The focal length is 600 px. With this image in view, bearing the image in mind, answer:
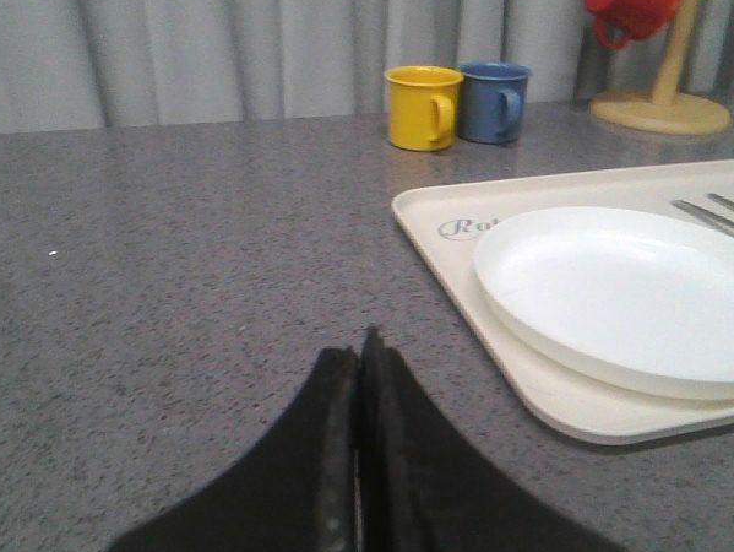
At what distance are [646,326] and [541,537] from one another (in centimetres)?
30.6

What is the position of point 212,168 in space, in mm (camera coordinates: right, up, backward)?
(-142, 98, -547)

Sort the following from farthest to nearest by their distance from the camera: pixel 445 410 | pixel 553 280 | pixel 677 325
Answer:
pixel 553 280
pixel 677 325
pixel 445 410

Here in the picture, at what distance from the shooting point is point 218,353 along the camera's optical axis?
0.316m

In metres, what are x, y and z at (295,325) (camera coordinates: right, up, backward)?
(-0.040, -0.028, -0.339)

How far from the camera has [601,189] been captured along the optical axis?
1.657ft

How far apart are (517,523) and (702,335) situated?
1.023 feet

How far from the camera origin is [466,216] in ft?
1.501

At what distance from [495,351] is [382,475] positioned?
22.7 centimetres

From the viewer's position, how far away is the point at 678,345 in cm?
32.2

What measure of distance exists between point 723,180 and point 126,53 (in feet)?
1.910

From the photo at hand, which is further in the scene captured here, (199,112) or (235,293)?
(199,112)

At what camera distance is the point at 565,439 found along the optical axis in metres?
0.270

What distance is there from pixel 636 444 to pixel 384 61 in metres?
0.542

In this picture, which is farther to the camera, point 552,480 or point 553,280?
point 553,280

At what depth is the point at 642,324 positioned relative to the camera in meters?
0.338

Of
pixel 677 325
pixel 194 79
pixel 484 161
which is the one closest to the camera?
pixel 677 325

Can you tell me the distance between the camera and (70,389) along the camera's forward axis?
11.53 inches

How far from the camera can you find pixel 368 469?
96mm

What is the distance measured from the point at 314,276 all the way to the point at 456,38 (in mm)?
445

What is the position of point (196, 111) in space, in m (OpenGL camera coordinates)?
(-0.187, 0.181, -0.655)

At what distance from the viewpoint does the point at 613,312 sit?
348 mm
